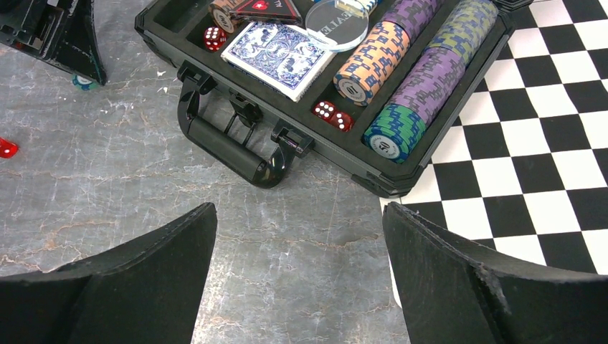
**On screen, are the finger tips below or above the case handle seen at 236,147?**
The finger tips appear below the case handle seen at 236,147 in the shot.

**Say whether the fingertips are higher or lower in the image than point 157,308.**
In the image, the fingertips appear higher than point 157,308.

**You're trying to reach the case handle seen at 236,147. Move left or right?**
Left, as far as I can tell.

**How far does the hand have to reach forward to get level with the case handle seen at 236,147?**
Roughly 4.9 inches.

